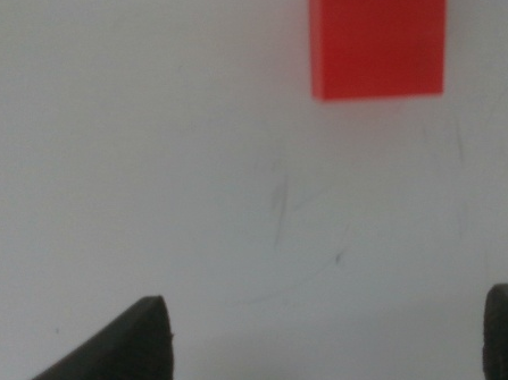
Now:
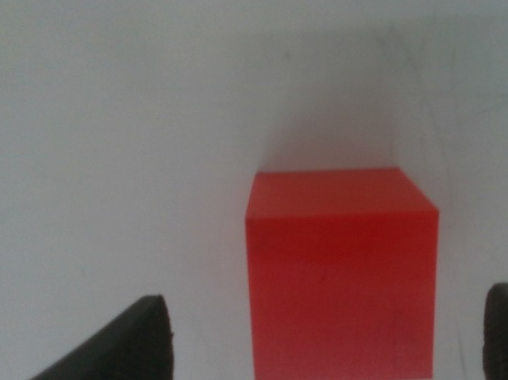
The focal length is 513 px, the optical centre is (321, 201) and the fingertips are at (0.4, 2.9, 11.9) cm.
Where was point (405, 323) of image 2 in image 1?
[424, 49]
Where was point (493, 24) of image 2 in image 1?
out of view
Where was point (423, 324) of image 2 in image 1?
[436, 50]
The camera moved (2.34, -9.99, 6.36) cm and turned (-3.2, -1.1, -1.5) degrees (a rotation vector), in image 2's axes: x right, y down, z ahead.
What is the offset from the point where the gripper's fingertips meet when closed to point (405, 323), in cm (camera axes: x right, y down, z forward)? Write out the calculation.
In image 1: (424, 49)
Lens distortion: small
With the camera's turn undone = (424, 49) rotated by (3.2, 1.1, 1.5) degrees = (441, 20)
Parallax in y = 20 - 323 = -303 px
Pixels from centre = 20 - 201 = -181 px
Depth = (focal length * move down - pixels from centre * move ahead) / parallax = (513 * (-9.99) - (-181) * 6.36) / (-303) = (-5124.87 - (-1151.16)) / (-303) = -3973.71 / (-303) = 13.1 cm
Right of the camera = (x - centre x) * depth / focal length = (405 - 321) * 13.1 / 513 = 2.1 cm
Down from the camera = (y - centre y) * depth / focal length = (323 - 201) * 13.1 / 513 = 3.1 cm
Offset = (right, down, depth) - fingertips = (2.1, 3.1, 13.1) - (0.4, 2.9, 11.9) = (1.7, 0.2, 1.2) cm
Between the fingers? maybe
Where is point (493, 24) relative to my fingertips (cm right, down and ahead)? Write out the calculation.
In image 1: out of view, so can't triangulate
Estimated depth ~ 16.1 cm
Right of the camera = (x - centre x) * depth / focal length = (493 - 321) * 16.1 / 513 = 5.4 cm
Down from the camera = (y - centre y) * depth / focal length = (24 - 201) * 16.1 / 513 = -5.6 cm
Offset = (right, down, depth) - fingertips = (5.4, -5.6, 16.1) - (0.4, 2.9, 11.9) = (5.0, -8.5, 4.2) cm
Between the fingers? no
